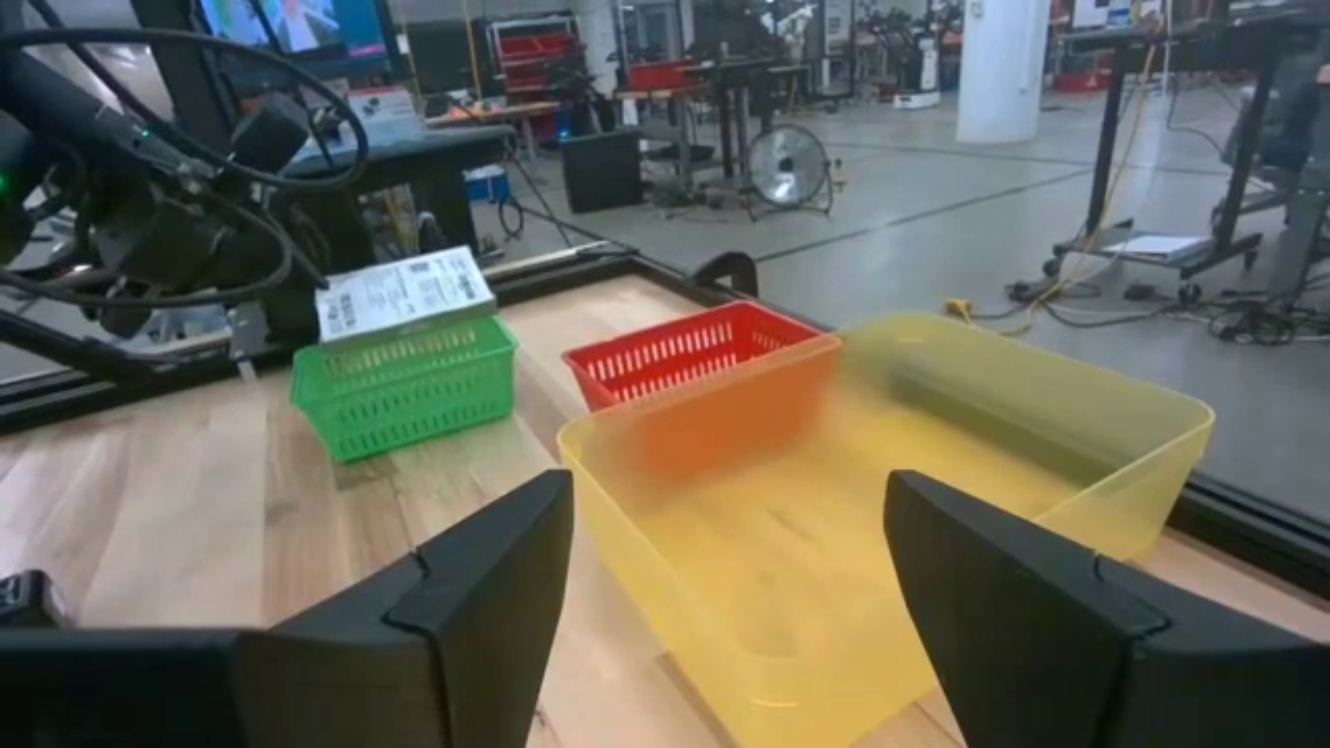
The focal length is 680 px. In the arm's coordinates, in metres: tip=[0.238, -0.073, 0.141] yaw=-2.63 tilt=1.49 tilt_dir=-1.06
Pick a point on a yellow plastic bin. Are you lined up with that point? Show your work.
Yellow plastic bin: at (740, 543)
Spot straight below the gripper: below the picture
Gap right in the picture: about 0.017 m
Gap up in the picture: about 0.189 m
Picture right, in the arm's axes = (cos(yaw), sin(yaw)) = (cos(-2.63), sin(-2.63)) = (-0.872, -0.490)
Picture up, in the arm's axes = (-sin(yaw), cos(yaw)) = (0.490, -0.872)
Move = gap right * picture right + gap up * picture up = 0.017 * (-0.872, -0.490) + 0.189 * (0.490, -0.872) = (0.078, -0.173) m
Target = tip + move = (0.238, -0.073) + (0.078, -0.173) = (0.316, -0.246) m
Length of the move = sqrt(0.078^2 + (-0.173)^2) = 0.190 m
Lined up (within 0.02 m)? 0.190 >= 0.02, so no
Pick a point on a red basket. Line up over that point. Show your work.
Red basket: at (686, 350)
Spot straight below the gripper: below the picture
Gap right in the picture: about -0.004 m
Gap up in the picture: about 0.366 m
Picture right, in the arm's axes = (cos(yaw), sin(yaw)) = (cos(-2.63), sin(-2.63)) = (-0.872, -0.490)
Picture up, in the arm's axes = (-sin(yaw), cos(yaw)) = (0.490, -0.872)
Move = gap right * picture right + gap up * picture up = -0.004 * (-0.872, -0.490) + 0.366 * (0.490, -0.872) = (0.183, -0.317) m
Target = tip + move = (0.238, -0.073) + (0.183, -0.317) = (0.421, -0.390) m
Length of the move = sqrt(0.183^2 + (-0.317)^2) = 0.366 m
Lined up already (within 0.02 m)? 0.366 >= 0.02, so no
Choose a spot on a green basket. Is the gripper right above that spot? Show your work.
Green basket: at (385, 393)
Spot straight below the gripper: below the picture
Gap right in the picture: about -0.211 m
Gap up in the picture: about 0.320 m
Picture right, in the arm's axes = (cos(yaw), sin(yaw)) = (cos(-2.63), sin(-2.63)) = (-0.872, -0.490)
Picture up, in the arm's axes = (-sin(yaw), cos(yaw)) = (0.490, -0.872)
Move = gap right * picture right + gap up * picture up = -0.211 * (-0.872, -0.490) + 0.320 * (0.490, -0.872) = (0.341, -0.176) m
Target = tip + move = (0.238, -0.073) + (0.341, -0.176) = (0.579, -0.249) m
Length of the move = sqrt(0.341^2 + (-0.176)^2) = 0.384 m
Lined up (within 0.02 m)? 0.384 >= 0.02, so no
